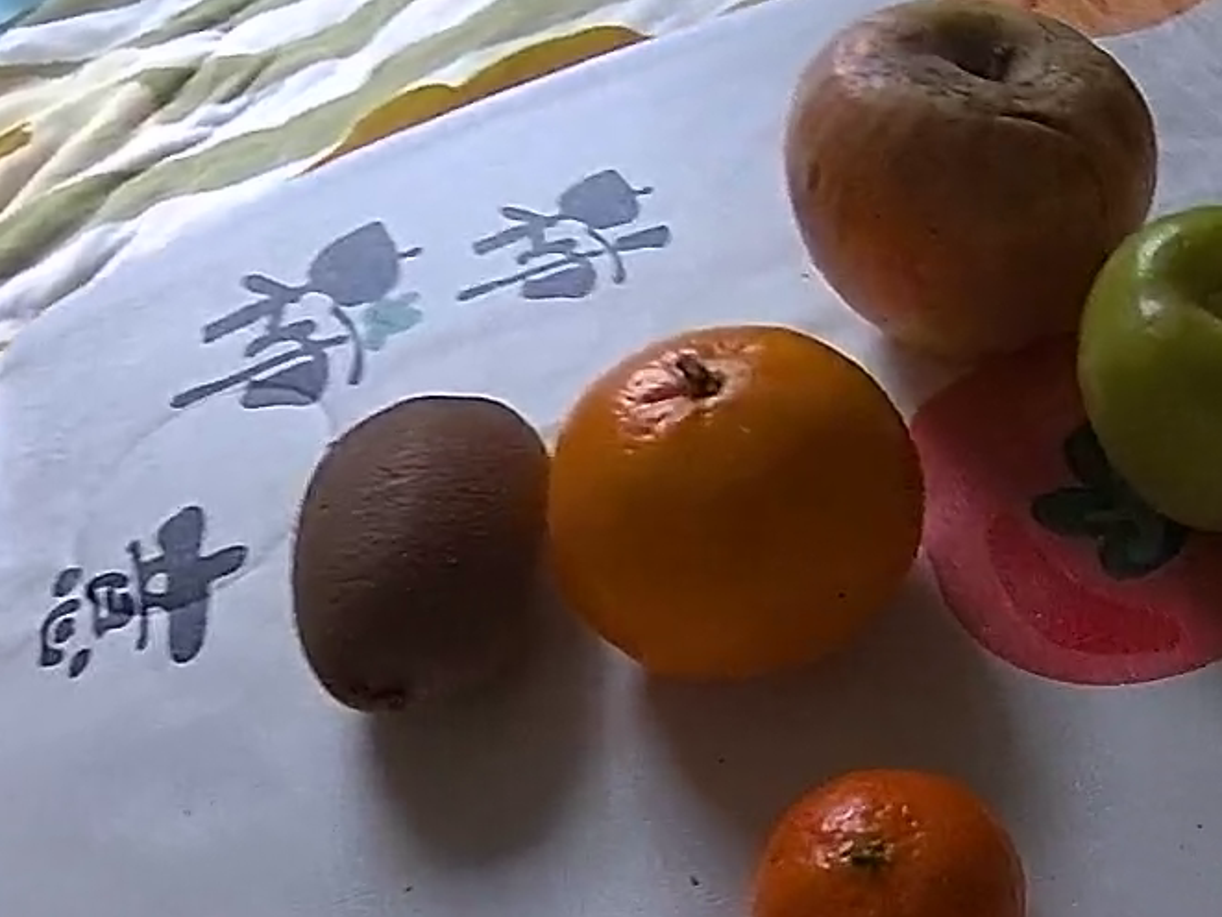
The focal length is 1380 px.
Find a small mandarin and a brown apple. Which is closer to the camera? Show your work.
Small mandarin: pixel (888, 897), depth ≈ 17.4 cm
Brown apple: pixel (971, 172), depth ≈ 22.4 cm
Comparison: 17.4 < 22.4
Closer: small mandarin
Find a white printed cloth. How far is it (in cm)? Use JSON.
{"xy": [527, 856], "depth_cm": 22.1}
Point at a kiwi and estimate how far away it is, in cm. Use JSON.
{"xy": [420, 546], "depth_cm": 22.3}
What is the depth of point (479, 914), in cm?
21.6
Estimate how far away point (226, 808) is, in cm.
23.9
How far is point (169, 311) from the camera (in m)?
0.35
